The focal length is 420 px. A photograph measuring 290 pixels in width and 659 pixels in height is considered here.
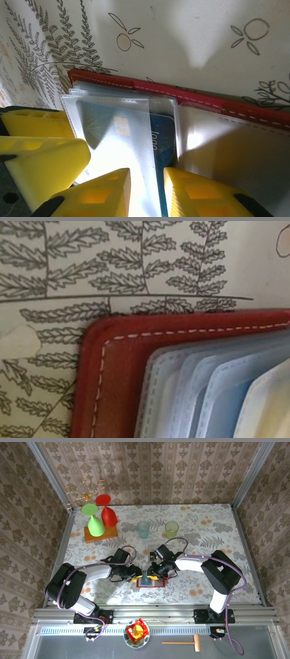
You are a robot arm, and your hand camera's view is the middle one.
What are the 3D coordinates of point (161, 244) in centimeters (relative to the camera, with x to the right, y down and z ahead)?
(0.3, -1.5, 7.8)

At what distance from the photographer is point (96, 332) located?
0.074 meters

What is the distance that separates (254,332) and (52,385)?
0.164 ft

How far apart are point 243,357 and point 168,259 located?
2.5 cm

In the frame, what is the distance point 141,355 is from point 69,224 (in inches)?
1.06

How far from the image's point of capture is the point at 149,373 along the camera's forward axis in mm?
80

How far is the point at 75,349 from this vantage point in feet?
0.246

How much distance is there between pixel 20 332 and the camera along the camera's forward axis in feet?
0.221

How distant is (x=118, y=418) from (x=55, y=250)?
0.034 meters

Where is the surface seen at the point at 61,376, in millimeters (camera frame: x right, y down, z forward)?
(-15, 8, 75)

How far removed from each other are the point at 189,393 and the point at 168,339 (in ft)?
0.037

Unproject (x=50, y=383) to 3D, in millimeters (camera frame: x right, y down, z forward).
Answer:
(-17, 10, 74)

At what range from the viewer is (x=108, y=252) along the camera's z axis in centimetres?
7.2

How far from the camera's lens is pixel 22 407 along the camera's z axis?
72 mm

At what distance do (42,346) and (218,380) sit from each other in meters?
0.035

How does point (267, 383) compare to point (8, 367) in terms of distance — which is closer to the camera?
point (8, 367)

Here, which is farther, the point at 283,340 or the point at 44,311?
the point at 283,340

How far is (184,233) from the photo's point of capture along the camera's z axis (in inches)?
3.18

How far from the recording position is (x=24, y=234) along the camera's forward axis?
2.47 inches

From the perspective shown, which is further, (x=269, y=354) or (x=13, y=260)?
(x=269, y=354)

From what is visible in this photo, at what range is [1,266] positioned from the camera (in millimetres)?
62
